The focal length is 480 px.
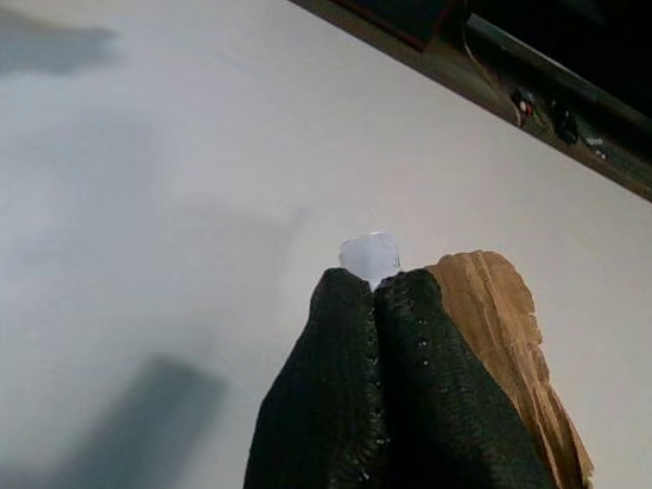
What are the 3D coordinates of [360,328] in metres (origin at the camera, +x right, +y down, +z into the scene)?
(0.005, 0.013, 0.073)

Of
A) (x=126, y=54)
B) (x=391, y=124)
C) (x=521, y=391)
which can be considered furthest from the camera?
(x=391, y=124)

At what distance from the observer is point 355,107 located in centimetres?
41.4

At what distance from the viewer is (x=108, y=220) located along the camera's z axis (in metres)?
0.222

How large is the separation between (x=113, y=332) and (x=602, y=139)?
1.075m

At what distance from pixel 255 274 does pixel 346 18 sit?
0.813 metres

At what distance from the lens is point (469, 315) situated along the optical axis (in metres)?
0.125

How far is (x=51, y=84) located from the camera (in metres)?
0.268

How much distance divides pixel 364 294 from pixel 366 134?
0.320 m

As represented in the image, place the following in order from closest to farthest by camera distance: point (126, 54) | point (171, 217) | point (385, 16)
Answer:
point (171, 217)
point (126, 54)
point (385, 16)

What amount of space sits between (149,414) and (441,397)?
0.142m

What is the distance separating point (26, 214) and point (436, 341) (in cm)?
20.0

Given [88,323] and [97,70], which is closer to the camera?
[88,323]

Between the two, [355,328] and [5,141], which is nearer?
[355,328]

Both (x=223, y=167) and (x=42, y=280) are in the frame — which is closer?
(x=42, y=280)

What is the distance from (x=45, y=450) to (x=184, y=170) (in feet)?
0.515

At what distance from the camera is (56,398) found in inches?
6.39

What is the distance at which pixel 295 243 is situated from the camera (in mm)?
264

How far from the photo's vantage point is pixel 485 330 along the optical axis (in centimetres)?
12.0

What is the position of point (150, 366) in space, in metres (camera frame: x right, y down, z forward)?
(-0.067, 0.047, 0.184)

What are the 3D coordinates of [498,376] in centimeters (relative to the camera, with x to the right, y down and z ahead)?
(4.0, 3.1, 10.9)

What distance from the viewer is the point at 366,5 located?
0.913m

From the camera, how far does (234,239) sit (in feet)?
0.811
